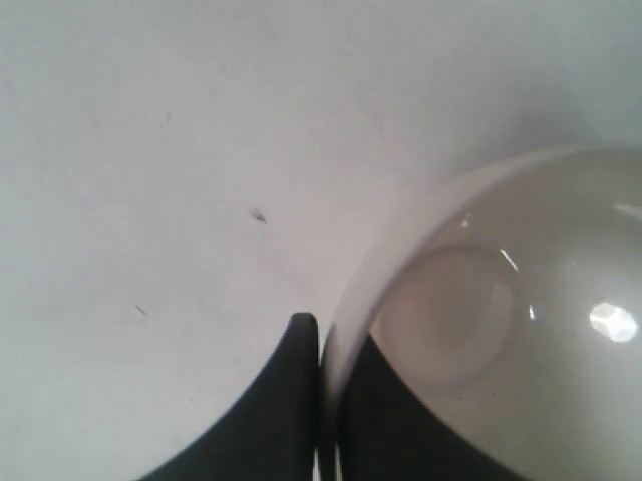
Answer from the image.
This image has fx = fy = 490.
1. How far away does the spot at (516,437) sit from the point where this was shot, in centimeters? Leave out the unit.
14.9
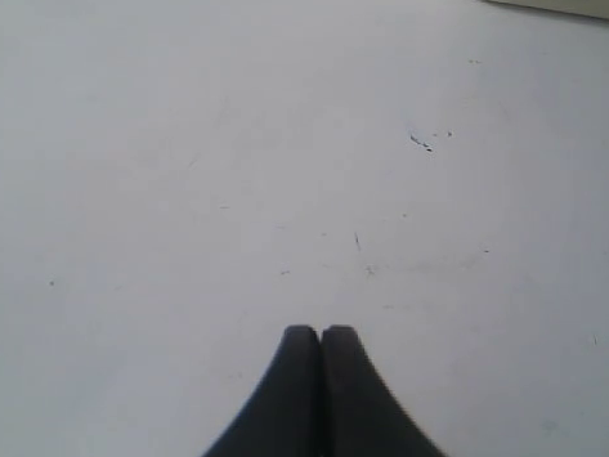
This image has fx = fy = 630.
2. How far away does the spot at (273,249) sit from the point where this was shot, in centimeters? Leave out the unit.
26.7
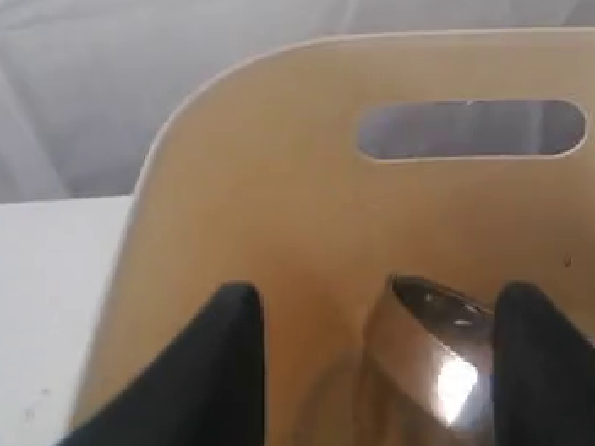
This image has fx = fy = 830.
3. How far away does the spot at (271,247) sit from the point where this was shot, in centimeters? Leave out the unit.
27.8
